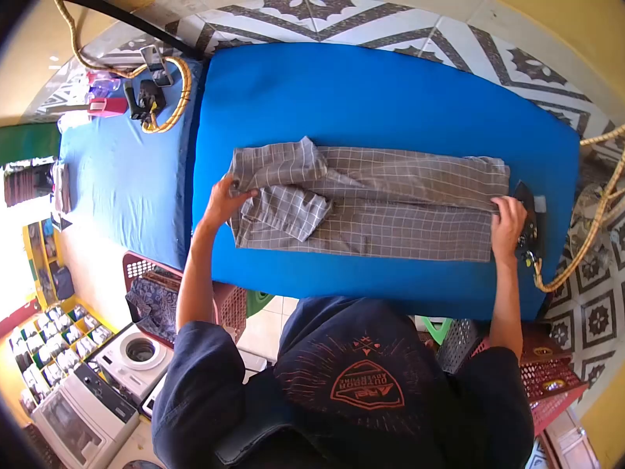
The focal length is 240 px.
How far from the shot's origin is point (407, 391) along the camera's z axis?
208 mm

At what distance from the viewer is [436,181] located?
43.8 centimetres

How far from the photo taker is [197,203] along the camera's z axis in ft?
2.07

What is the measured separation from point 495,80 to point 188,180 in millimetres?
896

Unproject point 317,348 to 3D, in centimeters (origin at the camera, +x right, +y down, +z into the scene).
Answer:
(0.4, 14.4, 28.2)

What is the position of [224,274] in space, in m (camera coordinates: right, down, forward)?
(-0.252, 0.113, 0.653)

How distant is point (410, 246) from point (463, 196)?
0.599 ft

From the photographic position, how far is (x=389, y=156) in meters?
0.49

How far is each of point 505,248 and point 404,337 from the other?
0.30 meters

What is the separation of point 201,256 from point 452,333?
3.214 feet

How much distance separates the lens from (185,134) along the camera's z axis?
1.939ft

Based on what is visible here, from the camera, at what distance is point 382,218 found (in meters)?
0.55

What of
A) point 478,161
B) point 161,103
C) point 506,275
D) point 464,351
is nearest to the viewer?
point 506,275

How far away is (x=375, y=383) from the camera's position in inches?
8.86

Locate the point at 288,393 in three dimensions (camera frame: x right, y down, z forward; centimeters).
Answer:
(-2.7, 16.1, 20.6)

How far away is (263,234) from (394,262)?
33.6cm

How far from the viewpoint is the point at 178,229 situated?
66.7 cm

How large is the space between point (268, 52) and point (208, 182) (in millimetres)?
389

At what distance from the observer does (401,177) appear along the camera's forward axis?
1.464ft

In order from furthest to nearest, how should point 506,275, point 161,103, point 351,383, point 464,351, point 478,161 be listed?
point 464,351 → point 161,103 → point 478,161 → point 506,275 → point 351,383

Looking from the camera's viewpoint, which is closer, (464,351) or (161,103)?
(161,103)

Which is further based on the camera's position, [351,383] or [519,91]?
[519,91]
